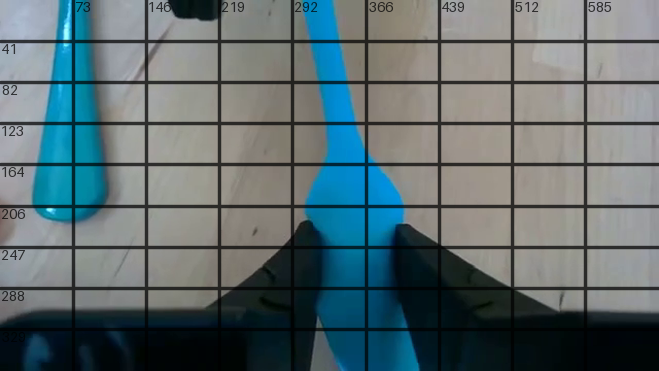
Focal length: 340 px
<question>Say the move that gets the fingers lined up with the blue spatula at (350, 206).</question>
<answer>Left 0.1 in, up 0.6 in.</answer>
